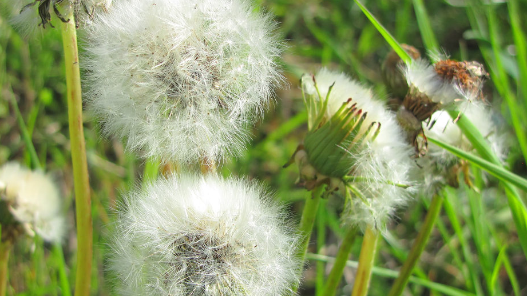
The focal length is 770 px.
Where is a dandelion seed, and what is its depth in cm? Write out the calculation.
Pixel: (182, 68)
Edge pixels: (88, 81), (277, 55)
Apparent size = sqrt((277 - 88)^2 + (81 - 55)^2) = 191 px
Real size ≈ 4.4 cm
Depth = focal length * real size / apparent size = 770 * 4.4 / 191 = 17.7 cm
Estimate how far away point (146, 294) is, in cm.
17.2
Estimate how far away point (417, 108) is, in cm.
18.4
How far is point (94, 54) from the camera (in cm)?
18.0
